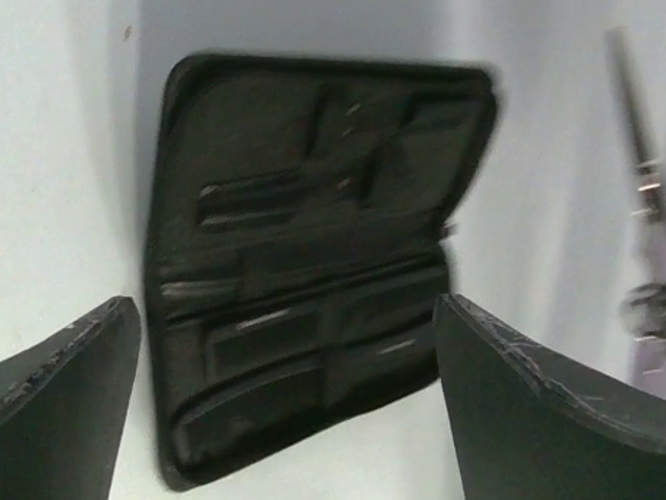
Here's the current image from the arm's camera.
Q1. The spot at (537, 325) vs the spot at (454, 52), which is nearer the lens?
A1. spot at (454, 52)

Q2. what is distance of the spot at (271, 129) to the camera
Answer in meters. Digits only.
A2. 0.272

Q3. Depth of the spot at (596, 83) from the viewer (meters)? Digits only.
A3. 0.560

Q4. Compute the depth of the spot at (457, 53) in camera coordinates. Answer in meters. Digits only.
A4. 0.415

